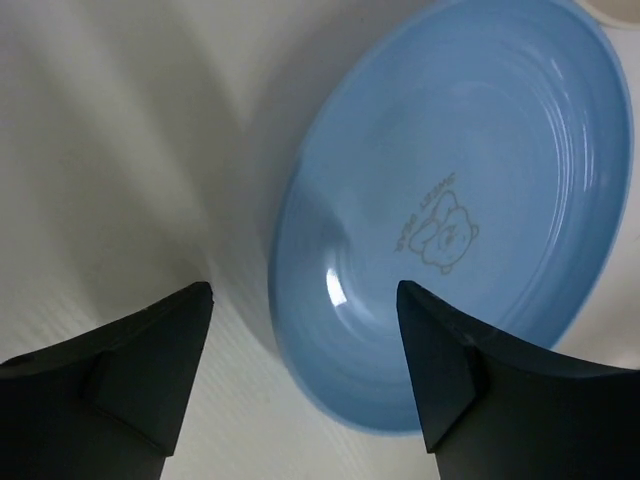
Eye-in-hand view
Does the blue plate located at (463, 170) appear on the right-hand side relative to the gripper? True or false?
true
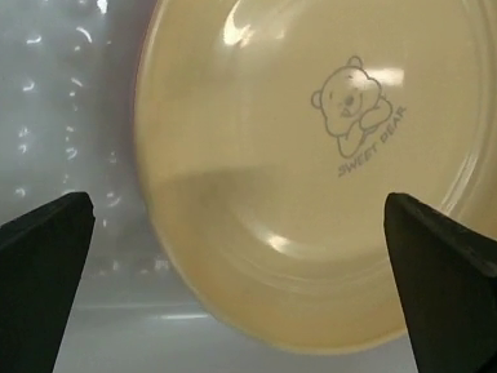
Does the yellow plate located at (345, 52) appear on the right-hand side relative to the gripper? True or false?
true
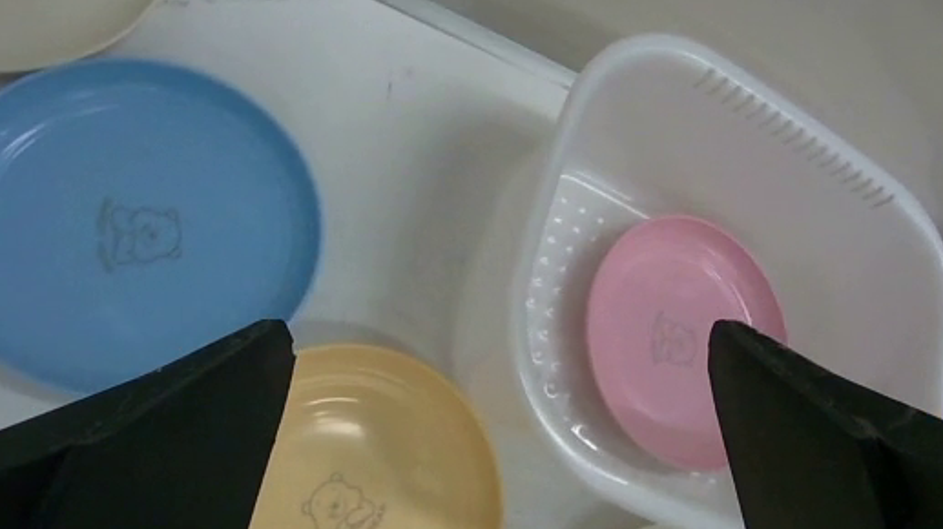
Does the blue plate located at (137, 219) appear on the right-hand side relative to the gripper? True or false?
false
